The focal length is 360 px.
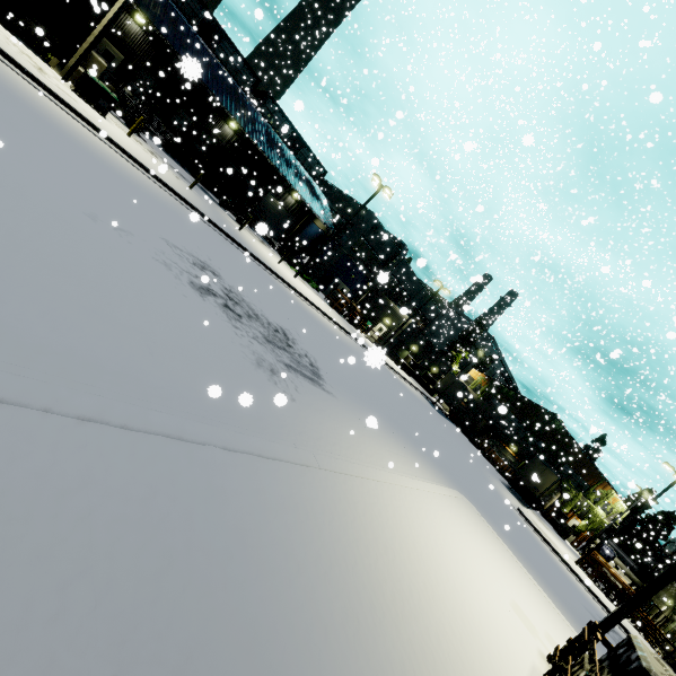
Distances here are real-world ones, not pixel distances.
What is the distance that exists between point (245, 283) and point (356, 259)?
93.9ft

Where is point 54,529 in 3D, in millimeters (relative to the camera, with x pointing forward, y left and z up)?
(2429, 1867, -1266)

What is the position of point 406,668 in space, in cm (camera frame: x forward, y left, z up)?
(399, -76, -366)

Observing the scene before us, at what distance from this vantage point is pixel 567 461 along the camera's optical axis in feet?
146

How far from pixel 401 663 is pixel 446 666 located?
3.47 feet

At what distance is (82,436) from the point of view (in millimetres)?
3121

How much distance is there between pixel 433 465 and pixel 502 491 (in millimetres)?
17681

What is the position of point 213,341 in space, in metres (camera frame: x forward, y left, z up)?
(7.58, 2.58, -0.07)

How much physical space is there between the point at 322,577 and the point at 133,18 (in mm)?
37576

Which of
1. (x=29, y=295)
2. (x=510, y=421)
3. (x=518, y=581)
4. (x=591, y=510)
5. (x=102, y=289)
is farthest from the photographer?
(x=510, y=421)

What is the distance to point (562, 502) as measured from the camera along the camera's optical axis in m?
43.3

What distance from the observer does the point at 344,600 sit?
4.06 meters

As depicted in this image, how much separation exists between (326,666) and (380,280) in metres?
4.40

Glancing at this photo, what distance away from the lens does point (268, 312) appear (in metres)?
13.5

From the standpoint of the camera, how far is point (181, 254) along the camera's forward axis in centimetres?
1061

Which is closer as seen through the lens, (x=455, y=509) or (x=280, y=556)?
(x=280, y=556)

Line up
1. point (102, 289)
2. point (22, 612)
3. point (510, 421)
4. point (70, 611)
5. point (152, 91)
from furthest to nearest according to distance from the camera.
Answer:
point (510, 421)
point (152, 91)
point (102, 289)
point (70, 611)
point (22, 612)

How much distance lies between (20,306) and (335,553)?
4.73 m

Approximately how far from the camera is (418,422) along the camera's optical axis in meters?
21.8

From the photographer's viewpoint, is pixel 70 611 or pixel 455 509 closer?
pixel 70 611

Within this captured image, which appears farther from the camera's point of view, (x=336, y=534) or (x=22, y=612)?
(x=336, y=534)

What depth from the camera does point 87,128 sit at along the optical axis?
13.7m

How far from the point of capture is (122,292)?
6.18 meters
